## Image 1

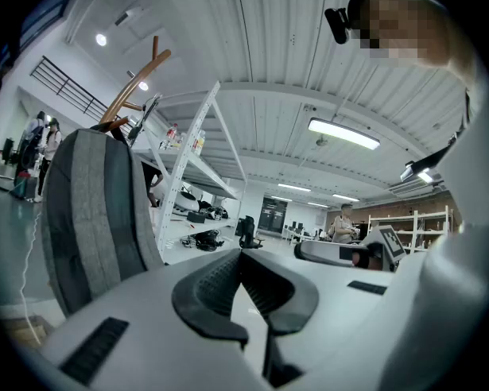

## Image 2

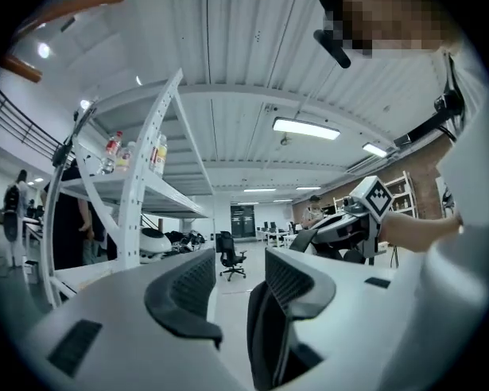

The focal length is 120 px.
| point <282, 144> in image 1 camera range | 2.7 metres |
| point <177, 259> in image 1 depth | 1.0 metres |
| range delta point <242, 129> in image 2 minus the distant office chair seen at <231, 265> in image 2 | -0.5 metres |
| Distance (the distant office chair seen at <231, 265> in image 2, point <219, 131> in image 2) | 2.8 metres |
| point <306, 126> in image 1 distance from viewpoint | 1.9 metres |
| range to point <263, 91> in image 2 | 1.2 metres |
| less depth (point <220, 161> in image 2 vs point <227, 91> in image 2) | point <227, 91> in image 2 |
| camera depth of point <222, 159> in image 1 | 1.6 metres |
